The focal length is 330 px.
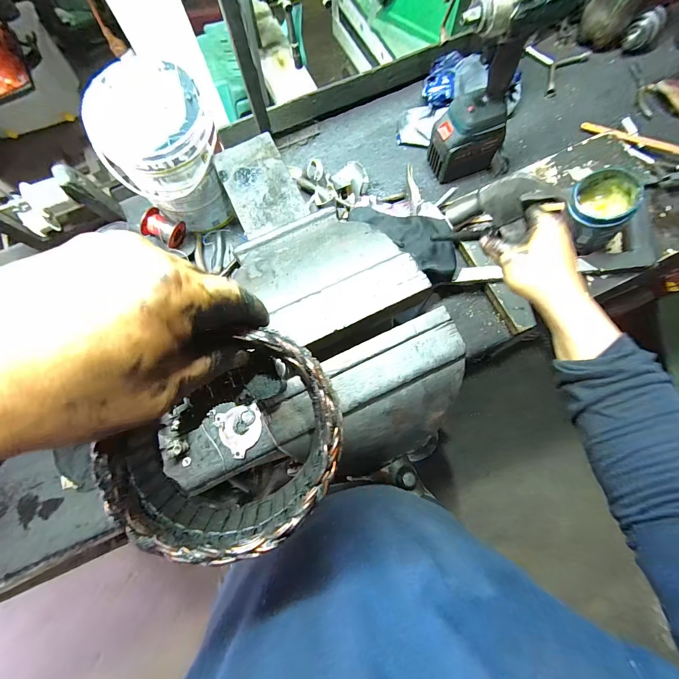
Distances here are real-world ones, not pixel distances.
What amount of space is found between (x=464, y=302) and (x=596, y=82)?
0.59 meters

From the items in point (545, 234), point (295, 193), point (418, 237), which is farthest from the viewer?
point (418, 237)

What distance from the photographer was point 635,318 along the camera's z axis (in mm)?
1139

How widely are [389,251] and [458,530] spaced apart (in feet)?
0.90

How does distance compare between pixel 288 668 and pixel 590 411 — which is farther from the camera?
pixel 590 411

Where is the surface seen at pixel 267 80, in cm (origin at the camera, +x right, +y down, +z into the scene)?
(-18.5, -66.2, 83.6)

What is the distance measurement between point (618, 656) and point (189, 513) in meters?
0.24

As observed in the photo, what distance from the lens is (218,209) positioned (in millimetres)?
601

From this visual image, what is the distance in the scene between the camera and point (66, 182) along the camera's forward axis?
1.722ft

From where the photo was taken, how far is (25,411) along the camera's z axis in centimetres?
11.0

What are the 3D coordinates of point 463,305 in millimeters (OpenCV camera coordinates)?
(228, -63, 599)

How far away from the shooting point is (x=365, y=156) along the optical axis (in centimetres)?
69.5

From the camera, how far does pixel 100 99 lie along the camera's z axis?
475 millimetres

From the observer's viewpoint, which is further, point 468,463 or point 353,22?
point 468,463

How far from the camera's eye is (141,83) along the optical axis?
527 millimetres

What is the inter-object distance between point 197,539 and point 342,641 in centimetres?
9.9

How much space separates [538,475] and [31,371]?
152.4 centimetres

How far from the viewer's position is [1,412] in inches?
4.21

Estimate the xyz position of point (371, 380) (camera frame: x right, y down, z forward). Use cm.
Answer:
(2.9, 3.8, 29.8)

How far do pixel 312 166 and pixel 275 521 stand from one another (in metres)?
0.63

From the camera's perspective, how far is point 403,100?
72.3 cm

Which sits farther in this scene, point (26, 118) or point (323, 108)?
point (26, 118)

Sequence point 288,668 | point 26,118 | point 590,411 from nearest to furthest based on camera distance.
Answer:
point 288,668
point 590,411
point 26,118
